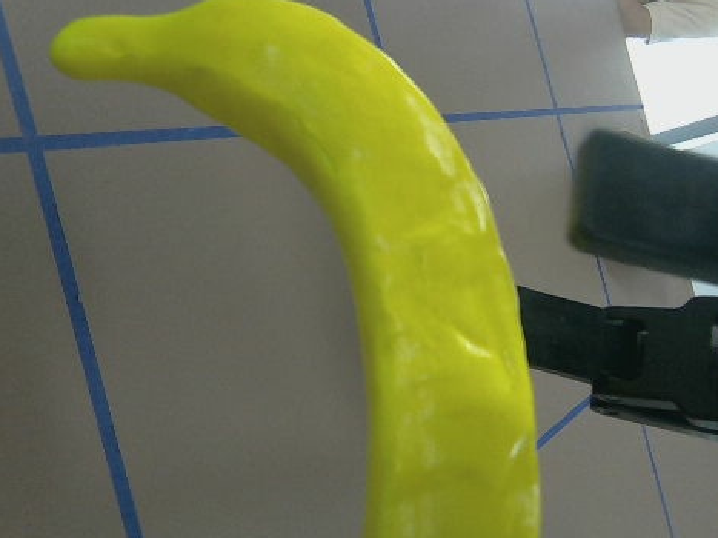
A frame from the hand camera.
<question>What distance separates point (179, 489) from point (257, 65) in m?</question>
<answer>0.398 m</answer>
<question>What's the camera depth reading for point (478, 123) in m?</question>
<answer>0.873 m</answer>
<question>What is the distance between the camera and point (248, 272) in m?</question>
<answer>0.568 m</answer>
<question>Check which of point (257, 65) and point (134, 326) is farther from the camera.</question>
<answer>point (134, 326)</answer>
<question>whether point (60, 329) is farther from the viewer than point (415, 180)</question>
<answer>yes</answer>
